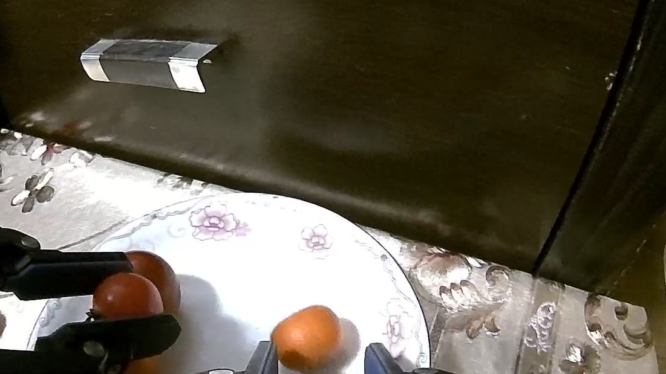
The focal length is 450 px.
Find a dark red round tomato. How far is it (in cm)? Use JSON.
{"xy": [147, 261], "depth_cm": 19.0}
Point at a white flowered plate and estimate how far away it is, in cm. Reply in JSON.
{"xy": [251, 258], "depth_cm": 22.9}
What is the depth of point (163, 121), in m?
0.258
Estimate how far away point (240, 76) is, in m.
0.210
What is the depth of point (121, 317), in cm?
15.0
